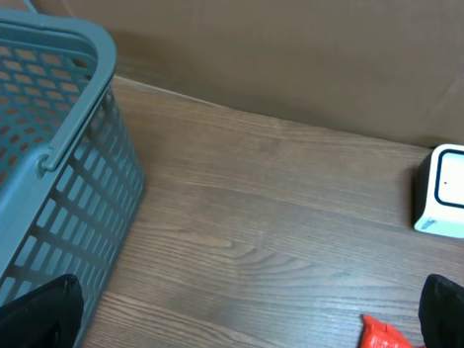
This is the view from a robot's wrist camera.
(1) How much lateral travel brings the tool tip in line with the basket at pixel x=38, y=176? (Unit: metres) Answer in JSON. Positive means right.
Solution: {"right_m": -0.175}
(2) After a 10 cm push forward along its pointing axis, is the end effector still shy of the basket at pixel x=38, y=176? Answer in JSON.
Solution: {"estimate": true}
